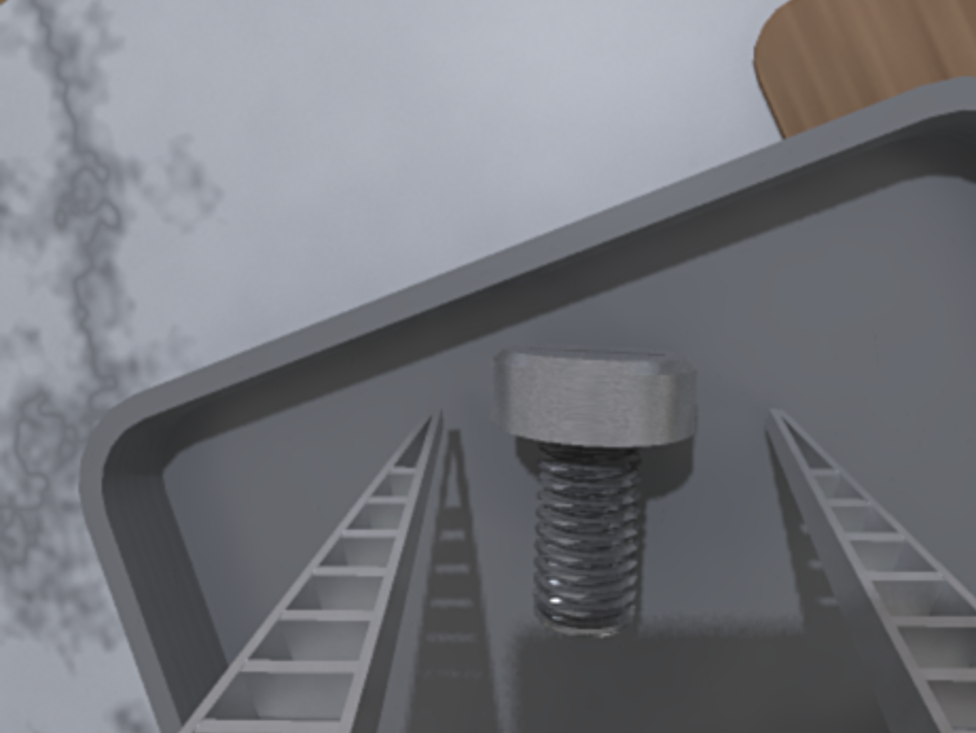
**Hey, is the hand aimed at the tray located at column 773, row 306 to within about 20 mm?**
no

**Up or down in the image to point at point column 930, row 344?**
up

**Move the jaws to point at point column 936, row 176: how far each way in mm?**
66 right, 44 up

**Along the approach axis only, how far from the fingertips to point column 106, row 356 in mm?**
30

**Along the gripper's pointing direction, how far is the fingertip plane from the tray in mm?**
14

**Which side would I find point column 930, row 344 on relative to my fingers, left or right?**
right

